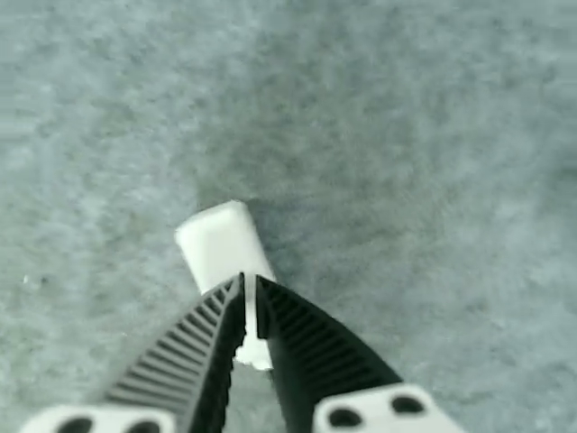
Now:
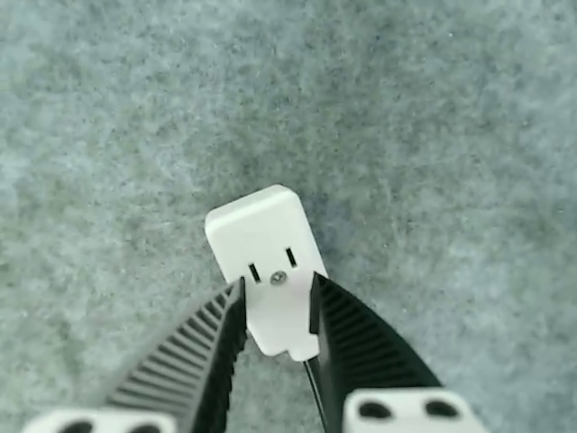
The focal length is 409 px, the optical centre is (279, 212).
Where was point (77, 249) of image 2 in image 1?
[156, 269]
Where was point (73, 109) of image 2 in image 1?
[133, 146]
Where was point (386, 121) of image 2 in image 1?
[412, 99]
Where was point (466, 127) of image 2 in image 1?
[490, 89]
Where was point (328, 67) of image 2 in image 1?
[349, 61]
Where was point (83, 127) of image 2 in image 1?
[144, 160]
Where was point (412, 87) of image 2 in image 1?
[430, 63]
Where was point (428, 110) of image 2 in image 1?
[450, 81]
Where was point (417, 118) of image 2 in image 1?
[441, 90]
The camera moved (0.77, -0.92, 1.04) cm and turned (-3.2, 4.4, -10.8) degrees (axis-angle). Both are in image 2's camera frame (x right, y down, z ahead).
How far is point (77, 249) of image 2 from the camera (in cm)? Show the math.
Same point in image 1: (156, 269)
Lens distortion: small
Without the rotation = (156, 269) rotated by (3.2, -4.4, 10.8) degrees = (115, 220)
Disparity in x = 115 - 77 = 38 px
Pixels from centre = 115 - 279 = -164 px
Depth = (focal length · move right - pixels from centre · move ahead) / disparity = (409 · 0.77 - (-164) · 1.04) / 38 = (314.93 - (-170.56)) / 38 = 485.49 / 38 = 12.8 cm
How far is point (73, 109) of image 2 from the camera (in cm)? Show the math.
Same point in image 1: (133, 146)
Lens distortion: small
Without the rotation = (133, 146) rotated by (3.2, -4.4, 10.8) degrees = (113, 90)
Disparity in x = 113 - 73 = 40 px
Pixels from centre = 113 - 279 = -166 px
Depth = (focal length · move right - pixels from centre · move ahead) / disparity = (409 · 0.77 - (-166) · 1.04) / 40 = (314.93 - (-172.64)) / 40 = 487.57 / 40 = 12.2 cm
